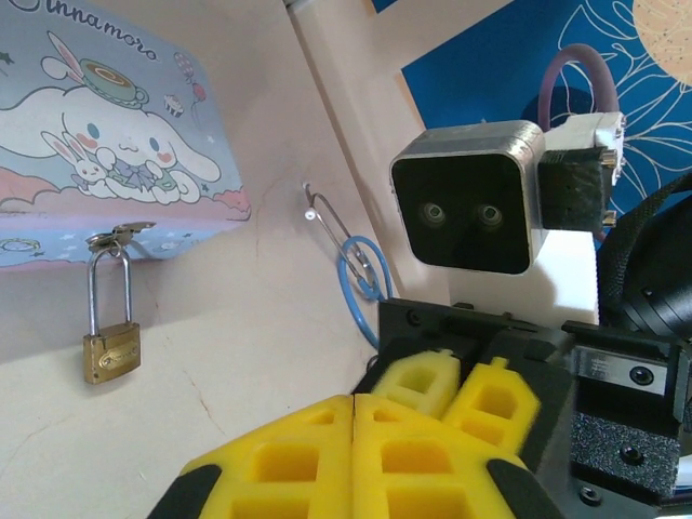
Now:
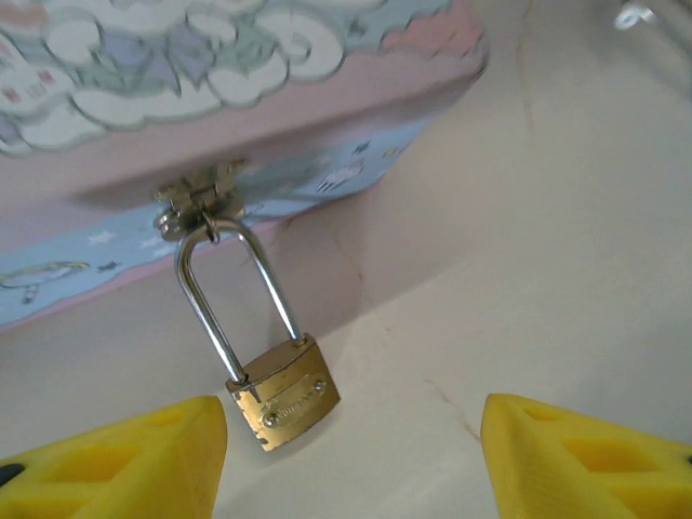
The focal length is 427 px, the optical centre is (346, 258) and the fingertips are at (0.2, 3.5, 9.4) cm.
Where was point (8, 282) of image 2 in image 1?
[7, 244]
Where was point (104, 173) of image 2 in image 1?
[113, 212]
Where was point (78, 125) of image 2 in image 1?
[106, 191]
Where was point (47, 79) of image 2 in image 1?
[96, 170]
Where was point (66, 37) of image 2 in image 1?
[103, 156]
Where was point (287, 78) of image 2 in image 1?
[179, 199]
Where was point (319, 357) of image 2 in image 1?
[138, 334]
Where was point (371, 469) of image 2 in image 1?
[146, 412]
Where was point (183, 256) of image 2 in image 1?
[94, 259]
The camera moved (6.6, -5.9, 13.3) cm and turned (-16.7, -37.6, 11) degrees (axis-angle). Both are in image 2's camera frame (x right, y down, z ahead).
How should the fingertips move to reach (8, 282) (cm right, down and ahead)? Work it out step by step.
Same point in image 1: (7, 244)
Lens distortion: small
Corrected for the turn = (7, 244) rotated by (16.7, 37.6, -11) degrees = (327, 158)
Parallax in x = 327 - 8 = 319 px
Pixels from centre = 327 - 346 = -19 px
Depth = (focal length * move right - pixels from centre * move ahead) / parallax = (427 * 6.6 - (-19) * 13.3) / 319 = (2818.2 - (-252.7)) / 319 = 3070.9 / 319 = 9.6 cm
Right of the camera = (x - centre x) * depth / focal length = (8 - 346) * 9.6 / 427 = -7.6 cm
Down from the camera = (y - centre y) * depth / focal length = (282 - 258) * 9.6 / 427 = 0.5 cm
From the fingertips = (right, down, depth) - fingertips = (-7.6, 0.5, 9.6) - (0.2, 3.5, 9.4) = (-7.8, -3.0, 0.2) cm
Between the fingers? no
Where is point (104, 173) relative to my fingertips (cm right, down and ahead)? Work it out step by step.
Same point in image 1: (113, 212)
Lens distortion: small
Corrected for the turn = (113, 212) rotated by (16.7, 37.6, -11) degrees = (393, 106)
Parallax in x = 393 - 104 = 289 px
Pixels from centre = 393 - 346 = 47 px
Depth = (focal length * move right - pixels from centre * move ahead) / parallax = (427 * 6.6 - 47 * 13.3) / 289 = (2818.2 - 625.1) / 289 = 2193.1 / 289 = 7.6 cm
Right of the camera = (x - centre x) * depth / focal length = (104 - 346) * 7.6 / 427 = -4.3 cm
Down from the camera = (y - centre y) * depth / focal length = (173 - 258) * 7.6 / 427 = -1.5 cm
From the fingertips = (right, down, depth) - fingertips = (-4.3, -1.5, 7.6) - (0.2, 3.5, 9.4) = (-4.5, -5.0, -1.8) cm
Between the fingers? no
